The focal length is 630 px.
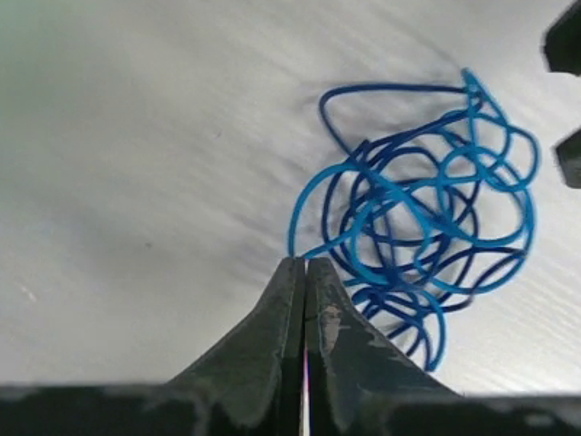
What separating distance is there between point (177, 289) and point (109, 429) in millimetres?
142

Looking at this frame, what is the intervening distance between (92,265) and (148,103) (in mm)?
45

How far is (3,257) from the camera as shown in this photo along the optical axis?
16.4cm

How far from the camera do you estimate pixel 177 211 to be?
0.17 meters

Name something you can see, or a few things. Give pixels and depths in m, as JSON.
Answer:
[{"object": "white bench", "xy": [125, 131], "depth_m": 0.162}]

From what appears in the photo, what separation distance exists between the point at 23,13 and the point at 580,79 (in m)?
0.15

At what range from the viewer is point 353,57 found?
6.58 inches

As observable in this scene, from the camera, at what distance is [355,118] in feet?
0.56

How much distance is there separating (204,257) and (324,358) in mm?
90

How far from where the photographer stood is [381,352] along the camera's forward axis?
0.09 metres

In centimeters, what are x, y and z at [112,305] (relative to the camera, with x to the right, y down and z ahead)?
(-4.8, 2.3, 17.1)

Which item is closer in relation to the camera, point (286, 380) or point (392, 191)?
point (286, 380)

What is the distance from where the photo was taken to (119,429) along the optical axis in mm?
33

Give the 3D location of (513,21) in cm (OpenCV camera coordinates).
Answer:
(6.3, -5.6, 17.2)

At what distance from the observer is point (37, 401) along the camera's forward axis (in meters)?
0.03

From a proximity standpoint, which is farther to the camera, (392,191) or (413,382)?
(392,191)

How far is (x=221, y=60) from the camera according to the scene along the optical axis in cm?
16.2
